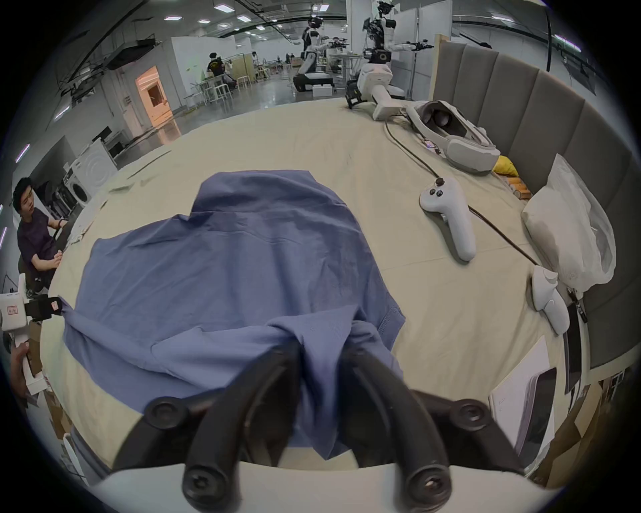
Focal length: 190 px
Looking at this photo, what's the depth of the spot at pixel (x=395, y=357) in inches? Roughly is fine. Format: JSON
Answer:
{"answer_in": 6}
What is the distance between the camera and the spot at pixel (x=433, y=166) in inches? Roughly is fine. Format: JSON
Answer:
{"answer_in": 12}
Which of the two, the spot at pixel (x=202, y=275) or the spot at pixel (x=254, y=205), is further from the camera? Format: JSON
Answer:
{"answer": "spot at pixel (x=254, y=205)"}
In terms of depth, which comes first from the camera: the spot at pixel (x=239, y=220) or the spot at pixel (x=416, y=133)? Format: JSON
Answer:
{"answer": "spot at pixel (x=239, y=220)"}
